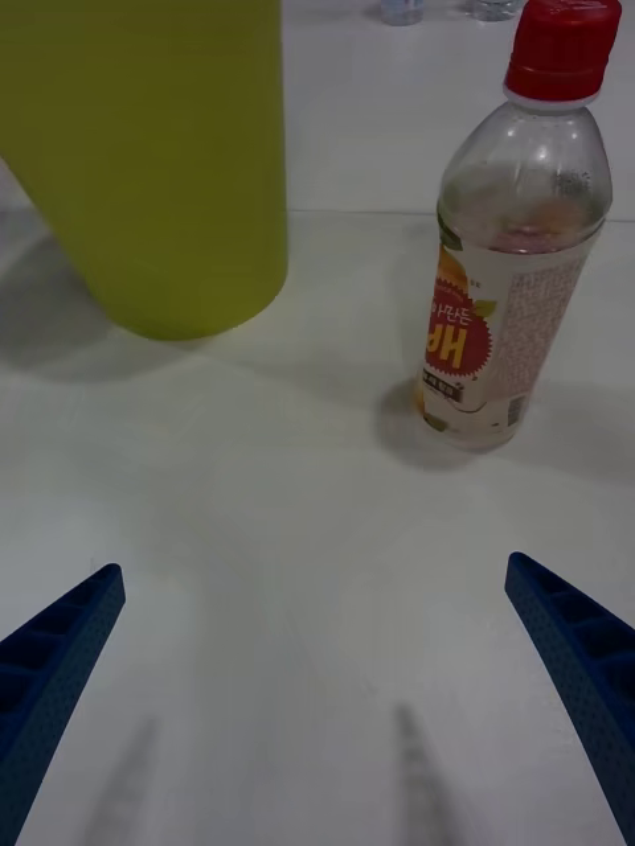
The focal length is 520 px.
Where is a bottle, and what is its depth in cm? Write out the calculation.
Position in the image: (519, 216)
Edge pixels: (442, 183), (592, 245)
Size in pixels = sqrt((592 - 442)^2 + (245 - 183)^2) = 162 px
Actual size ≈ 6.4 cm
Depth = focal length * actual size / size in pixels = 520 * 6.4 / 162 = 20.5 cm
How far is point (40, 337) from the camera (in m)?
0.39
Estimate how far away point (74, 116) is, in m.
0.24
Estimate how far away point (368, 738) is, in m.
0.22
